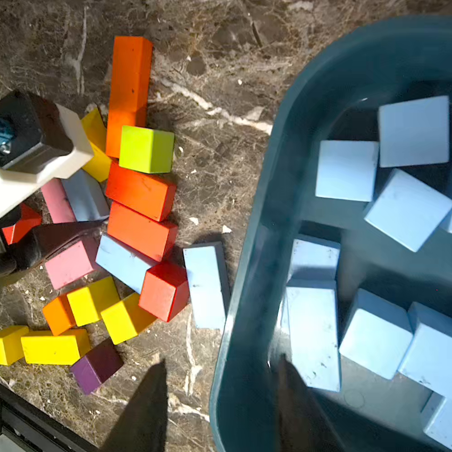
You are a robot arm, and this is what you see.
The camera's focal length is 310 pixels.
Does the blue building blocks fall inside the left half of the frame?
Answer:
no
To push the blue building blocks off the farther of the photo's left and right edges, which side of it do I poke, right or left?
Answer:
right
